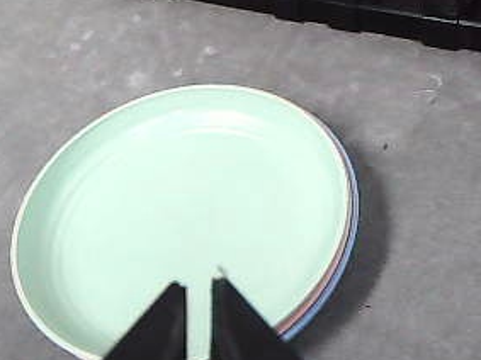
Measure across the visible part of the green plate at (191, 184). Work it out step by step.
Real size ≈ 20.5 cm
Edge pixels: (24, 306), (339, 149)
Size in pixels = √((339 − 24)² + (306 − 149)²) = 352 px
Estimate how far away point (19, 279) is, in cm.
45.8
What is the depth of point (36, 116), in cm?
60.5
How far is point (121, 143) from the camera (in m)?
0.52
